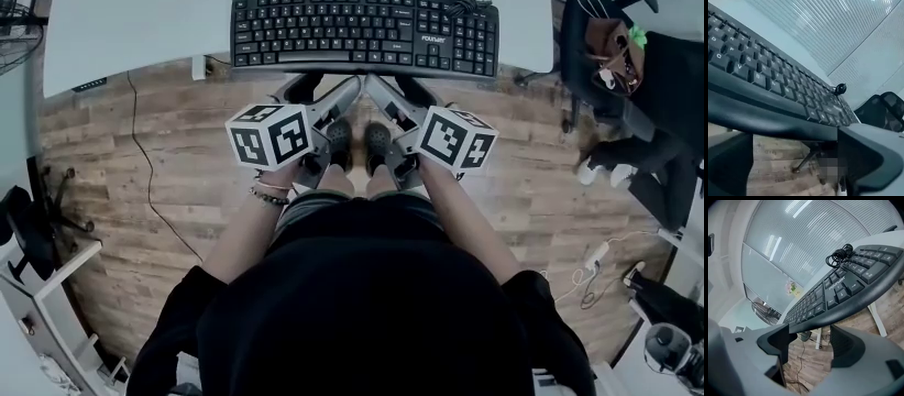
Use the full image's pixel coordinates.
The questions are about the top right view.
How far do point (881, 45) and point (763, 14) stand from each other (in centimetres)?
118.3

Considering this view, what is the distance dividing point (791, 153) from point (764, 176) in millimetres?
398

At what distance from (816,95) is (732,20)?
154mm

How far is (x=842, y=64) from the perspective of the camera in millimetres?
1056

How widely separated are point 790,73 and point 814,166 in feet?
4.671

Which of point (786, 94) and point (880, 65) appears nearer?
point (786, 94)

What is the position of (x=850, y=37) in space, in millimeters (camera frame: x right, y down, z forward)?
(378, -480, 870)

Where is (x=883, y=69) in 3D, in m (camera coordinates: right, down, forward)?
(1.047, -0.340, 1.429)

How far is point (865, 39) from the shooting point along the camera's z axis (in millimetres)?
935

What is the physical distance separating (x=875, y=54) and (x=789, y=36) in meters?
1.001

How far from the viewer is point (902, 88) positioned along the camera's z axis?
2389 mm

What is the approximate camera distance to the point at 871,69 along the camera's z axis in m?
1.300

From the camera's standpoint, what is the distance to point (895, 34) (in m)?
1.041

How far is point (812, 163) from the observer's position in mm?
1330

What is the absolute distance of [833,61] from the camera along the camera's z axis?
3.293ft

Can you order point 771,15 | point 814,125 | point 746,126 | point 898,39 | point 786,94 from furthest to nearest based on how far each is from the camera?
point 898,39 > point 771,15 > point 814,125 > point 786,94 > point 746,126

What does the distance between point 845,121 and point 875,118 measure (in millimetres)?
1170

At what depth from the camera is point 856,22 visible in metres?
0.781

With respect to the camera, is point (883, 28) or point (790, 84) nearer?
point (790, 84)

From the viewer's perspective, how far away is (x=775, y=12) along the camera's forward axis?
54.2 cm

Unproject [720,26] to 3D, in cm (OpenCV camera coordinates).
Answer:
(-8.3, -6.5, 8.4)

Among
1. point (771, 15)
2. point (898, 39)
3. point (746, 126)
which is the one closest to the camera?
point (746, 126)

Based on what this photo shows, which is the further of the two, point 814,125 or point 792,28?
point 792,28
